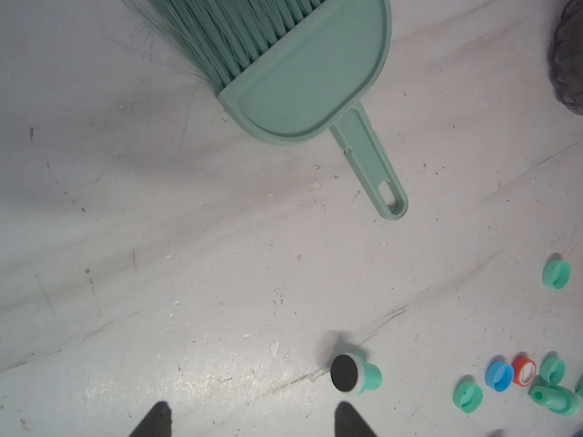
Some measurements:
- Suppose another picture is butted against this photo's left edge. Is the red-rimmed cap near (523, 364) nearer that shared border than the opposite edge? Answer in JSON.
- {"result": "no"}
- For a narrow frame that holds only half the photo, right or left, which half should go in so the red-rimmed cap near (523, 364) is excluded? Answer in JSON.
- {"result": "left"}
